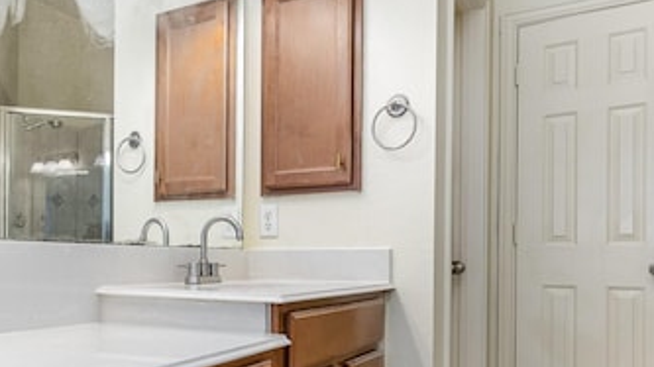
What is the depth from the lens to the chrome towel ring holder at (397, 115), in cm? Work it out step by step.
Edges: (395, 94), (395, 152)
Physical size across the line of sight ≈ 18.4 cm
Size in pixels = 152 - 94 = 58 px
Focal length ≈ 580 px
Distance from the camera = focal length · physical size / size in pixels = 580 · 18.4 / 58 = 184.0 cm
